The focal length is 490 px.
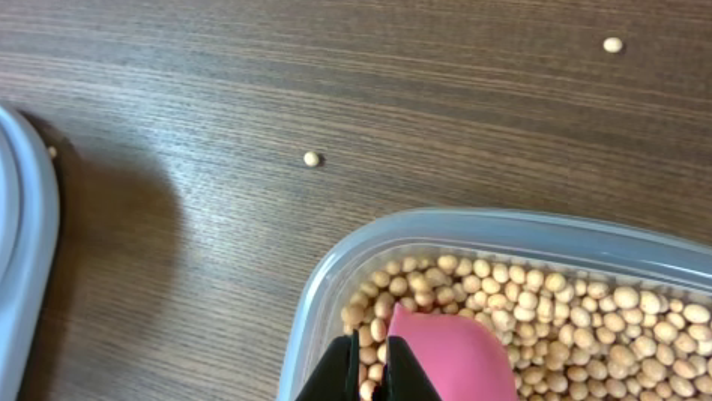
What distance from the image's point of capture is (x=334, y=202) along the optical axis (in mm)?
231

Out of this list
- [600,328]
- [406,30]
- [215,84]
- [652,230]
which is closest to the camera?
[600,328]

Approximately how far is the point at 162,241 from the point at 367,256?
0.466 ft

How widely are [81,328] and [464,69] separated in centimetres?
23.3

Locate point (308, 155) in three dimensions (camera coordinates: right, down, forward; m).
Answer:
(-0.022, -0.022, 0.234)

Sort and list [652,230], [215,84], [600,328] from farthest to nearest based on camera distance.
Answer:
1. [215,84]
2. [652,230]
3. [600,328]

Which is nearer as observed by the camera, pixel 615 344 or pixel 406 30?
pixel 615 344

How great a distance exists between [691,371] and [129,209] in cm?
25.5

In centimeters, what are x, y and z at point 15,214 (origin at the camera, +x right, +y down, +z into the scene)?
(-16.6, 0.6, 24.1)

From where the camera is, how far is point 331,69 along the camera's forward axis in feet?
0.789

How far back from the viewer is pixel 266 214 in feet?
0.786

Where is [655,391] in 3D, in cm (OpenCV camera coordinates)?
(10.0, 6.3, 16.0)

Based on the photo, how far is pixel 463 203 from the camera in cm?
21.6

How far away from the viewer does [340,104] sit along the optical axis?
9.33 inches

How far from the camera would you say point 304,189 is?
236mm

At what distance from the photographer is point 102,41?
0.280 m

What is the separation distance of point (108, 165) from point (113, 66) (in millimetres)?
57

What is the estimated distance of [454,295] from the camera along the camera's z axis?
17.6 centimetres

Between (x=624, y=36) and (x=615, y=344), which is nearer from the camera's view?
(x=615, y=344)

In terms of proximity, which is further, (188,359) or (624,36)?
(188,359)

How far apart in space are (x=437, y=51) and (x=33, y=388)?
0.268 metres

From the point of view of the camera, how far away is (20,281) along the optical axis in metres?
0.246

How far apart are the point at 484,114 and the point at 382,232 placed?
0.098 m
